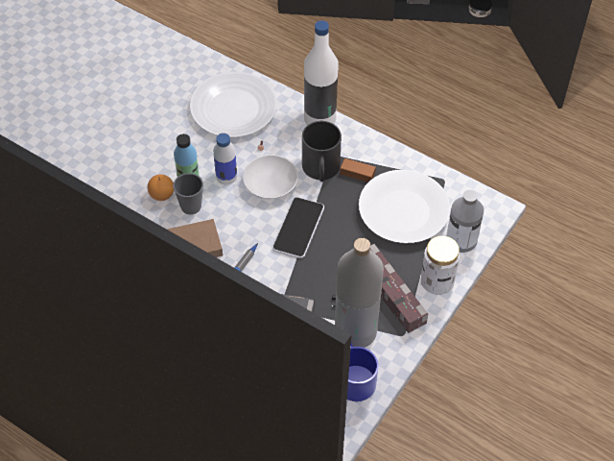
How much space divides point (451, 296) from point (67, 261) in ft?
2.65

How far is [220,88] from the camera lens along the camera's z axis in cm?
271.4

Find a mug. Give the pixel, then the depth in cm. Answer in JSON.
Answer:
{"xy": [321, 159], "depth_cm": 248.1}

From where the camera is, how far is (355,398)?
2229 millimetres

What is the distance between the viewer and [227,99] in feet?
8.86

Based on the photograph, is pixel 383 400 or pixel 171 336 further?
pixel 383 400

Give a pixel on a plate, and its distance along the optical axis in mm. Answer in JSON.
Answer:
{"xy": [404, 206], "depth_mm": 2517}

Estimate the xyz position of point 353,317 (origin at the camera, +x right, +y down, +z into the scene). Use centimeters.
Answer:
(9.1, 17.0, 221.0)

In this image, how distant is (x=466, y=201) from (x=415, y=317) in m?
0.26

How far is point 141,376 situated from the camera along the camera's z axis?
7.565 ft

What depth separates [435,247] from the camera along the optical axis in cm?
230.6

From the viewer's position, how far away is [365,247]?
6.820 feet

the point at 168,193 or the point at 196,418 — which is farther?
the point at 168,193

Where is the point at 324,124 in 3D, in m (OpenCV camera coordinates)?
(0.040, -0.238, 2.535)

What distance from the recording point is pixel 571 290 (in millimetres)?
3510

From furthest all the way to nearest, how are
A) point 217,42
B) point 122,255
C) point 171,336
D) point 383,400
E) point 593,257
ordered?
point 217,42 → point 593,257 → point 383,400 → point 171,336 → point 122,255

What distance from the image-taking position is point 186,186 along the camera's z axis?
2500mm

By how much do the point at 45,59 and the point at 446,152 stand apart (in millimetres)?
1541

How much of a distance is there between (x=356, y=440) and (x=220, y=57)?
1.07 m
